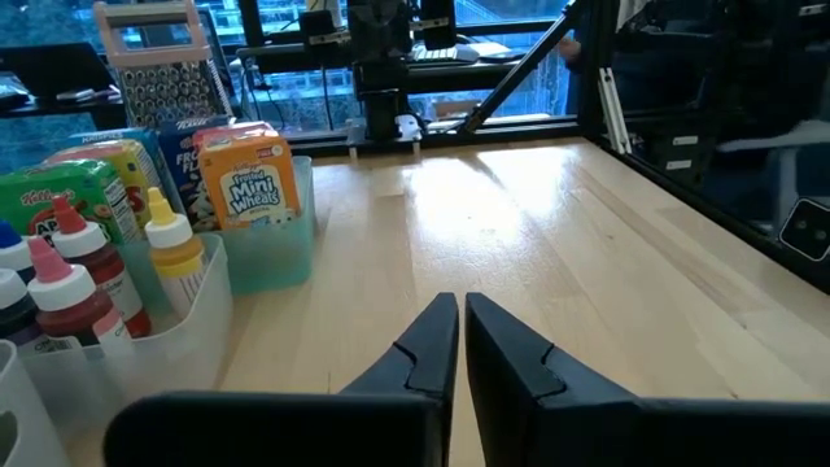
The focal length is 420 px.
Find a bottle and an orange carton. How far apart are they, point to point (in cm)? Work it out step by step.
Bottle: at (82, 245), depth ≈ 28.6 cm
Orange carton: at (247, 166), depth ≈ 36.8 cm
Difference across the image ≈ 10.6 cm
Depth difference = 36.8 − 28.6 = 8.2 cm
Straight-line distance = √(difference across the image² + depth difference²) = √(10.6² + 8.2²) = 13.4 cm
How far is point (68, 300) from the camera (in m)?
0.233
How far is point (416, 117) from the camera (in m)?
0.762
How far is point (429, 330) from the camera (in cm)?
8.1
